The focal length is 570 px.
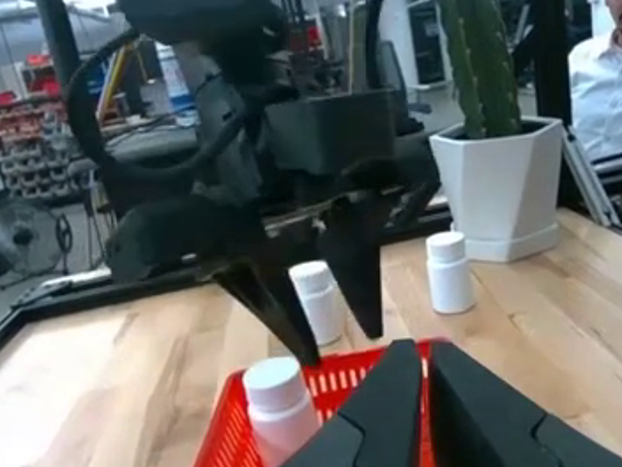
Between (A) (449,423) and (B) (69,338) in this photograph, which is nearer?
(A) (449,423)

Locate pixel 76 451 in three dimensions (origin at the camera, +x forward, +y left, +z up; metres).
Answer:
(0.449, 0.178, -0.168)

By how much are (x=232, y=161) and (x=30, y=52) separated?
170.55 inches

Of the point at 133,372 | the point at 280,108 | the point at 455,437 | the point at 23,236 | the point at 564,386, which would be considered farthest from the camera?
the point at 23,236

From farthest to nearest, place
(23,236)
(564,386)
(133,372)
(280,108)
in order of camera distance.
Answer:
(23,236) > (133,372) > (564,386) > (280,108)

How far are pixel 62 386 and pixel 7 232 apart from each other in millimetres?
3309

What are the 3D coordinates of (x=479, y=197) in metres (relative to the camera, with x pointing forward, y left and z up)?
(0.597, -0.180, 0.038)

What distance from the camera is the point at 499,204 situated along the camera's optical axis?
0.591 metres

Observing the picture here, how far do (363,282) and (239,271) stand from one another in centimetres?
6.7

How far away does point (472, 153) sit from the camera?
585 millimetres

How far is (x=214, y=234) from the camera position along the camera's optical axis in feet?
0.878

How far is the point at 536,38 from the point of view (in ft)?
2.394

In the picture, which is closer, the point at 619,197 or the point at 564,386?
the point at 564,386

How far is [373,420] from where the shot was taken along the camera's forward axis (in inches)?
2.77

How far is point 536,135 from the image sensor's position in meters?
0.563

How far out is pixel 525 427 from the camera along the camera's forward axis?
0.067 meters

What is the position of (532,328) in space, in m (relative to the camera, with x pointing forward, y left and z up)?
(0.462, -0.187, -0.080)

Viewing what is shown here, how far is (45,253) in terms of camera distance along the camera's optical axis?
3.604m

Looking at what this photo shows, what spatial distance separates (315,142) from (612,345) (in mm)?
308

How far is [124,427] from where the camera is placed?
1.537ft

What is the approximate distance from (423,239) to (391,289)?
0.482 feet

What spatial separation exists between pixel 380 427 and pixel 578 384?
0.368 metres

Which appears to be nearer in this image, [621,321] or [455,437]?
[455,437]
